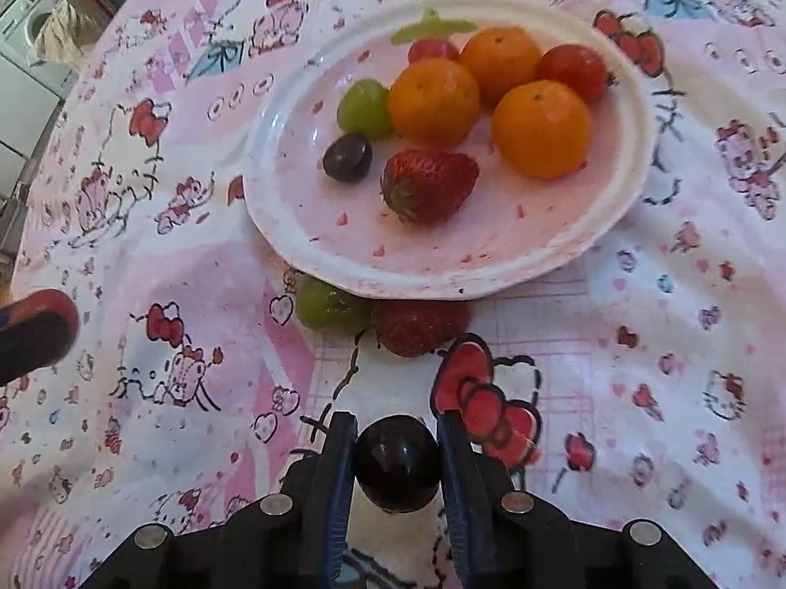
Would pulling the white round paper plate at pixel (559, 262) to the right bring it closer to the centre of the photo?
no
A shout from the camera bounces off each object. Which of the loose red strawberry at pixel (419, 326) or the small round dark purple-black grape at pixel (395, 472) sends its echo back slower?
the loose red strawberry
If this photo were mirrored side-to-side, on which side of centre would the white round paper plate at pixel (559, 262) be: right or left?
left
